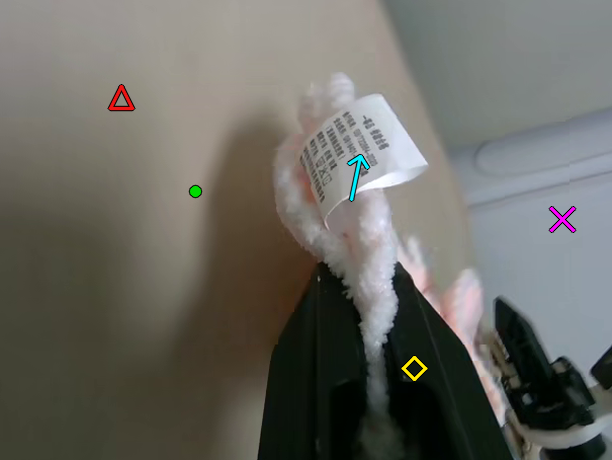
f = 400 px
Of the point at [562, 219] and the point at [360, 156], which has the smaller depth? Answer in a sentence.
The point at [360, 156] is closer.

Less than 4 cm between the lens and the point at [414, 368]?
no

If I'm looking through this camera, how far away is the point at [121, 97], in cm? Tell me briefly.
Approximately 9.4 cm.

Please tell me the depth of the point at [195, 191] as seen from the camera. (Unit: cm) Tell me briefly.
Looks like 10.6 cm.

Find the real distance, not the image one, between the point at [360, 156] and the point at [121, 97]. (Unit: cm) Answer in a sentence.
It comes to 5.8 cm.

